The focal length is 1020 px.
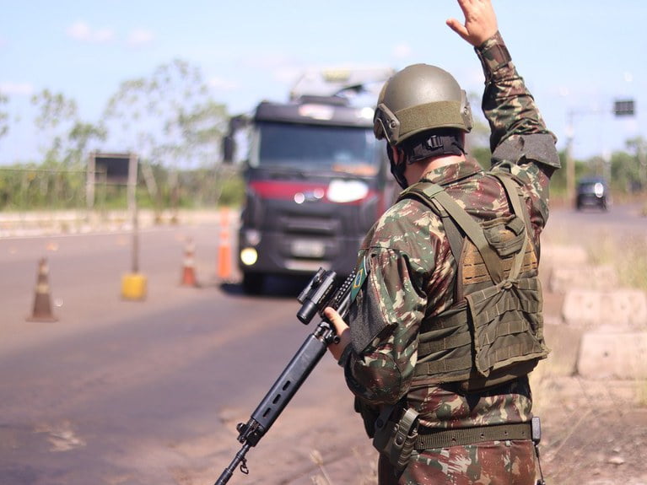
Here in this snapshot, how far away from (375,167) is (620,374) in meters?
7.15

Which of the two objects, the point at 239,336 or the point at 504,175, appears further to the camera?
the point at 239,336

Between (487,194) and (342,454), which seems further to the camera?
(342,454)

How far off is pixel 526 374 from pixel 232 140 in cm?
1277

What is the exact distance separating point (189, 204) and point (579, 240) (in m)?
36.0

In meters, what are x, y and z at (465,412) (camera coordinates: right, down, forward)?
(0.40, 0.47, 2.84)

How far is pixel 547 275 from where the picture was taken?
18.3m

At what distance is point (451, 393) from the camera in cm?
283

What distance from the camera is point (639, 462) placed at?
18.4 ft

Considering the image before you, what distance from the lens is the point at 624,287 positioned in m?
13.7

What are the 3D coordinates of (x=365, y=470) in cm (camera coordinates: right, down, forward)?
(24, 130, 579)

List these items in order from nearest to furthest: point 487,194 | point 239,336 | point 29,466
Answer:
point 487,194, point 29,466, point 239,336

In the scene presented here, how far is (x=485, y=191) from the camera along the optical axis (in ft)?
9.59

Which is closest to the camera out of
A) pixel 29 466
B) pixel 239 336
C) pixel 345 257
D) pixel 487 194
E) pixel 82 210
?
pixel 487 194

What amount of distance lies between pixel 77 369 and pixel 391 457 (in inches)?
245

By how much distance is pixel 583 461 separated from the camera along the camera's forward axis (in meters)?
5.62

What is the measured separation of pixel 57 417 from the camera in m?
6.87

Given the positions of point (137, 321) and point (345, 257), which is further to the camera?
point (345, 257)

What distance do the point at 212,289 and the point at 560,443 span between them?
33.0ft

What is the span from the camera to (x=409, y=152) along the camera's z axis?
2902 millimetres

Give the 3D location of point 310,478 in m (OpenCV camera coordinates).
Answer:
(-0.07, 1.31, 5.65)

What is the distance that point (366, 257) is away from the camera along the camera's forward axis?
9.01 feet

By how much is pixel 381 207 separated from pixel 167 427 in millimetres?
7830
